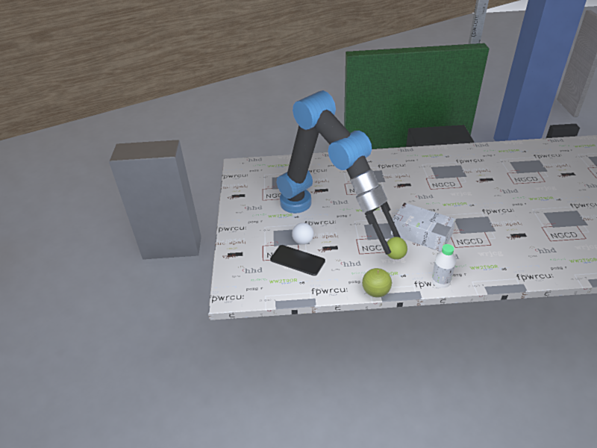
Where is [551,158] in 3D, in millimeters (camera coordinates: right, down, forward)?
(928, -239, 1833)

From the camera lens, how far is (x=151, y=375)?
223.7 cm

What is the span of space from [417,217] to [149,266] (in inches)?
67.88

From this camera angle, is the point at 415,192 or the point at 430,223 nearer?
the point at 430,223

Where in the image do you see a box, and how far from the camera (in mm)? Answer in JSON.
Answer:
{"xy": [424, 226], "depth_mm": 1485}

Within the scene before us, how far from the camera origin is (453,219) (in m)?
1.503

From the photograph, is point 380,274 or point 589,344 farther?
point 589,344

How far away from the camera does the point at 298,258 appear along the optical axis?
148.4 cm

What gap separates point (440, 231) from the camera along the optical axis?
146.5cm

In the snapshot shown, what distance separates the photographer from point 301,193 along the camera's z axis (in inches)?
64.17

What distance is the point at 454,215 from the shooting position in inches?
63.63

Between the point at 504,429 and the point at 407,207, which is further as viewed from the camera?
the point at 504,429

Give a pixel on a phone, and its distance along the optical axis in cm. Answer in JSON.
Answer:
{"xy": [298, 260], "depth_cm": 147.9}

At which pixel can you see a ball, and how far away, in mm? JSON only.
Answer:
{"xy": [302, 233], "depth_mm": 1495}

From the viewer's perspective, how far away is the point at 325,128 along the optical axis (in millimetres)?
1340

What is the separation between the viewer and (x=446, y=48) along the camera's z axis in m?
2.634

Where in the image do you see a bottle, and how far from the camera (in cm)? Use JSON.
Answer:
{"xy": [444, 266], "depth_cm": 133.5}

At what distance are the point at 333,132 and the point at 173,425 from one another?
1.426m

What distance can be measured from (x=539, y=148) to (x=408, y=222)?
0.743 m

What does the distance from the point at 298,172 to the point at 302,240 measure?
21.1cm

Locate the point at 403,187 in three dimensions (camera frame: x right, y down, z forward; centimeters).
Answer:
(36.5, -12.8, 173.9)
